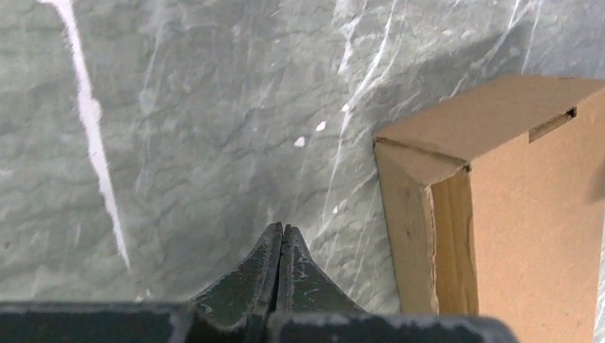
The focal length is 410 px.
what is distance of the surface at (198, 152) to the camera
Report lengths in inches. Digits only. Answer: 5.5
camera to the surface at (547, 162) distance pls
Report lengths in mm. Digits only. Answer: 156
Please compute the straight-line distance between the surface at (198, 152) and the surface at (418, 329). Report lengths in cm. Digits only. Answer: 11.6
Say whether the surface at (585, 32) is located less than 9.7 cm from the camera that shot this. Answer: No
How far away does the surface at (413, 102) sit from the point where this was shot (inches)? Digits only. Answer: 7.2
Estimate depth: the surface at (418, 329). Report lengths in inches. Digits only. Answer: 1.3
